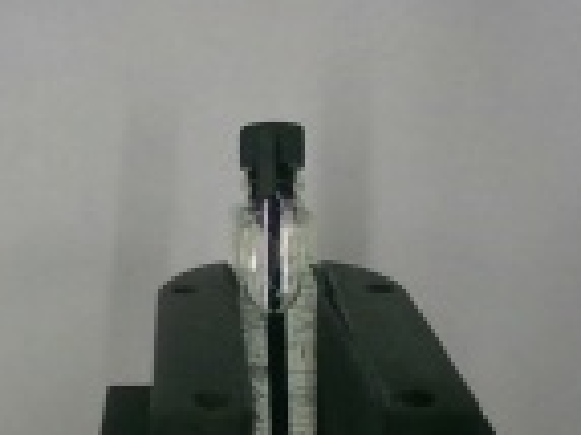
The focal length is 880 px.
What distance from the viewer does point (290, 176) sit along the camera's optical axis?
0.290 ft

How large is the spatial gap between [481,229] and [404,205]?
0.01 meters

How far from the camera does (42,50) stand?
0.14 meters

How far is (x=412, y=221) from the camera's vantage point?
142 mm

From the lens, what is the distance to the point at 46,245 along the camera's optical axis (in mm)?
139

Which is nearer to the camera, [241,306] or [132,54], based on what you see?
[241,306]

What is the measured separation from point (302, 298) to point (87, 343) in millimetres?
58

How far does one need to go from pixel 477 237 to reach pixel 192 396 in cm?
7.9

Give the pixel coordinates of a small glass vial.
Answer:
(274, 339)

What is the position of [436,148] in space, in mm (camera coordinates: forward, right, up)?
(144, 23, 11)

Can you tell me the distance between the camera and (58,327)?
0.449 feet

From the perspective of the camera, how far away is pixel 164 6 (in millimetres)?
146

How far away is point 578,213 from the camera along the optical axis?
0.14 metres

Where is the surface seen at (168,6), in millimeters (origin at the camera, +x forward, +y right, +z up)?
(146, -21, 35)

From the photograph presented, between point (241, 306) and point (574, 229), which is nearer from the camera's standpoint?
point (241, 306)

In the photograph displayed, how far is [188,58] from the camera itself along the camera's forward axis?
0.476 feet

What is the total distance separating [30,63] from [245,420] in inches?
3.65
